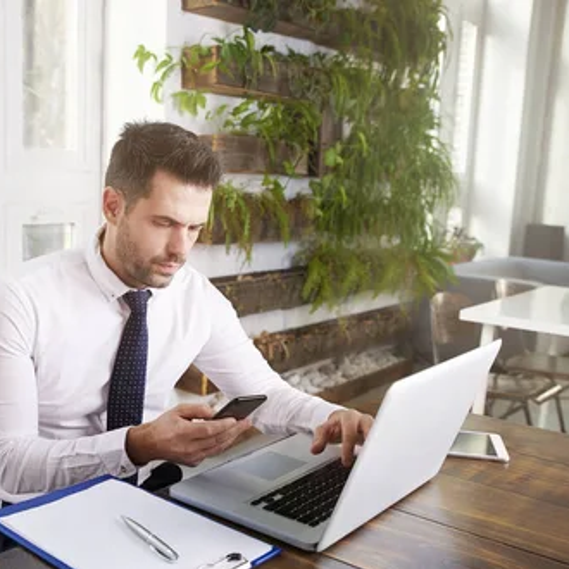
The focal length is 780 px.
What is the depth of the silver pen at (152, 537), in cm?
96.6
